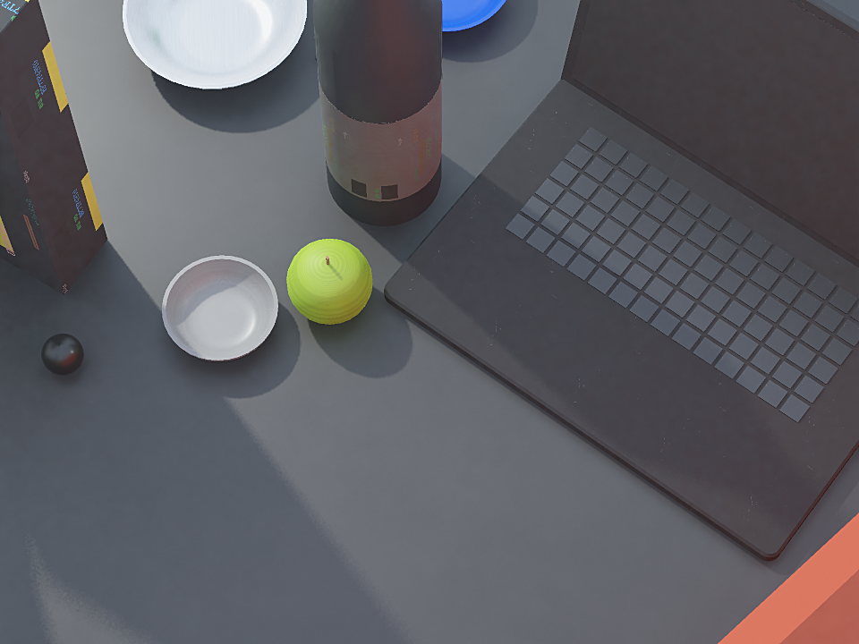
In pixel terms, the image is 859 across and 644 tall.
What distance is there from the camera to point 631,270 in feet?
5.432

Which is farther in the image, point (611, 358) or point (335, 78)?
point (611, 358)

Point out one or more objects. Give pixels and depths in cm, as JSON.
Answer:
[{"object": "laptop", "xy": [676, 254], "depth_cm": 166.1}, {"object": "bowl", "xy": [219, 308], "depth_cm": 165.3}]

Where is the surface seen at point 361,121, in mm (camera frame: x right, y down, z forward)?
(-48, -140, 1547)

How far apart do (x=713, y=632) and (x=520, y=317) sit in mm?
273

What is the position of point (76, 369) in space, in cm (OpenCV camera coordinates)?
(-25.9, 3.5, 162.3)

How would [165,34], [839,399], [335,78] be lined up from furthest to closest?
[165,34] → [839,399] → [335,78]

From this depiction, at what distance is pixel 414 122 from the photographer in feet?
5.116

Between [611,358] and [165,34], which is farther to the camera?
[165,34]

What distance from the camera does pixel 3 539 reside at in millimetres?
1580

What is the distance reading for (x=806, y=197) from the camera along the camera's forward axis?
1641 millimetres

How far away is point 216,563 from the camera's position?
1.572 meters

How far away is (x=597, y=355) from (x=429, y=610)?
228 millimetres

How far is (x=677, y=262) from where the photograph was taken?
5.445 ft

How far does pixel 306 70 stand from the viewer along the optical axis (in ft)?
5.727

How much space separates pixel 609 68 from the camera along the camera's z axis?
5.524 feet

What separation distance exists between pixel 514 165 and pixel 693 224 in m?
0.144

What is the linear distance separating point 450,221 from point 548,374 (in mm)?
145
